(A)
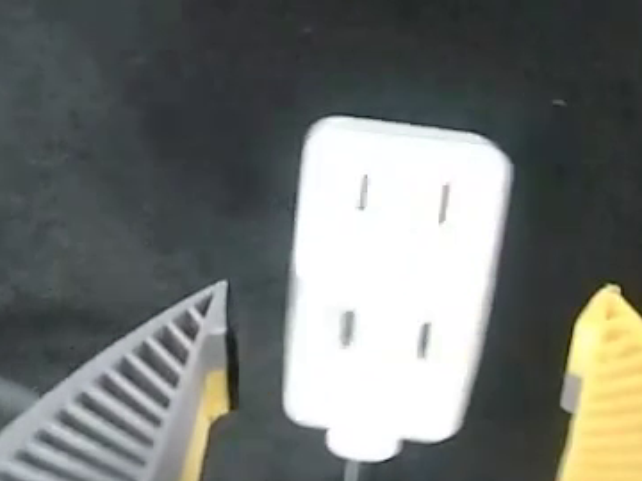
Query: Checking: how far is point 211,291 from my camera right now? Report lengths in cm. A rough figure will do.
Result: 12
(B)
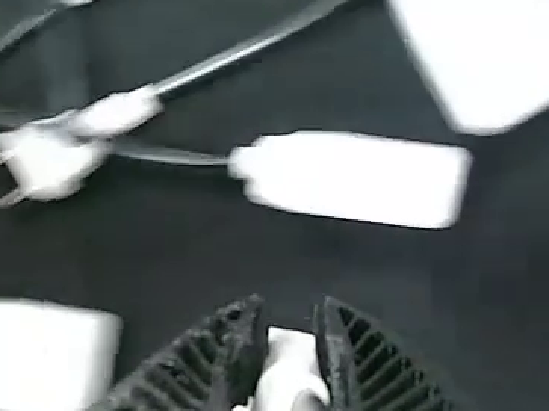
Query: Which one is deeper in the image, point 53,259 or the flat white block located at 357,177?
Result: point 53,259
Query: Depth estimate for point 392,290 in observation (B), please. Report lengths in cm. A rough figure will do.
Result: 21
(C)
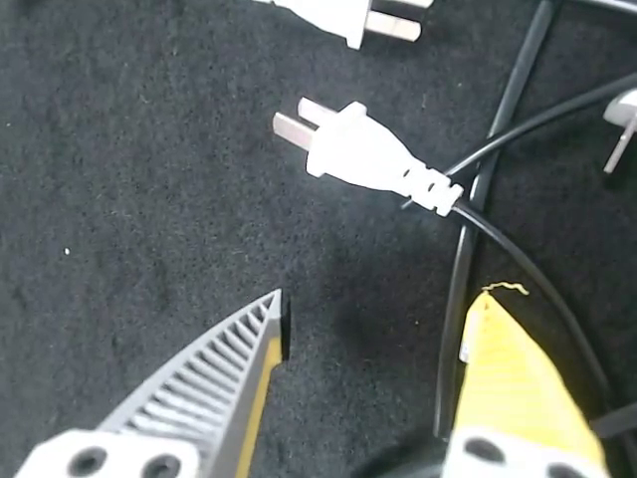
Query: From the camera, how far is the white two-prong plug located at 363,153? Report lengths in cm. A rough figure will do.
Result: 12
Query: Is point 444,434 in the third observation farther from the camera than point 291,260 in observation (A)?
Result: Nope.
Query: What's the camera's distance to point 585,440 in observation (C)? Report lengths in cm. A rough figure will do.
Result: 7
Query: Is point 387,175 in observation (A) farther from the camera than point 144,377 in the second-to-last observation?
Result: Yep.
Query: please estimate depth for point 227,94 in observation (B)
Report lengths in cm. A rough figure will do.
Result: 22
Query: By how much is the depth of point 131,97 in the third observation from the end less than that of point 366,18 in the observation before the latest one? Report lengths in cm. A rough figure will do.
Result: 7
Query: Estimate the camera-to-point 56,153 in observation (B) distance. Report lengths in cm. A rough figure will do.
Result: 22
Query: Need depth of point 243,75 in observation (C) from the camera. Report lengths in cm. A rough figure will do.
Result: 15
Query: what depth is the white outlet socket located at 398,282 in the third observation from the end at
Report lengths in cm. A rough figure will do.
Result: 14
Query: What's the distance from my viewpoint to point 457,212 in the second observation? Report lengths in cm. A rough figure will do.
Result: 20
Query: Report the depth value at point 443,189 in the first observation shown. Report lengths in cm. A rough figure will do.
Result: 13
